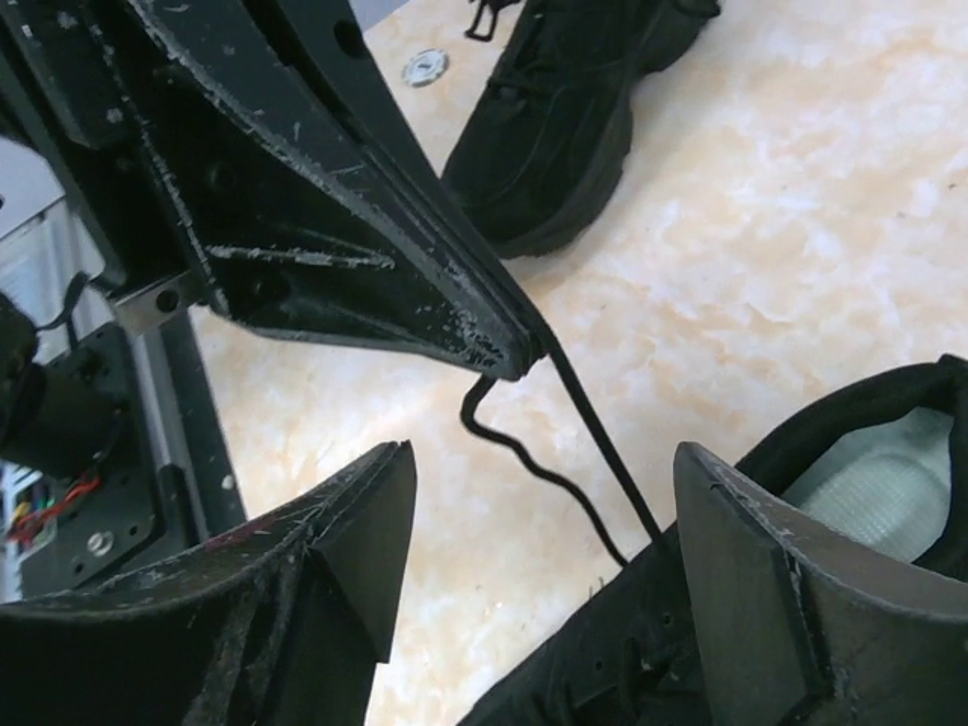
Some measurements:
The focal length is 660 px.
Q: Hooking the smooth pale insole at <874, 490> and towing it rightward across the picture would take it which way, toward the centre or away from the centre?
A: away from the centre
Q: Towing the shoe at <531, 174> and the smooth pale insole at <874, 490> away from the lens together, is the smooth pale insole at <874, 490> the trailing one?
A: yes
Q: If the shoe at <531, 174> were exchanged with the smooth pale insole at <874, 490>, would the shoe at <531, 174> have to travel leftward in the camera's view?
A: no
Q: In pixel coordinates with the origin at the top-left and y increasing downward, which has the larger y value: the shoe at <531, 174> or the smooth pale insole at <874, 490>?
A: the smooth pale insole
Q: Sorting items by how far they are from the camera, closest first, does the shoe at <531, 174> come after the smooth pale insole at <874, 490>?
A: yes
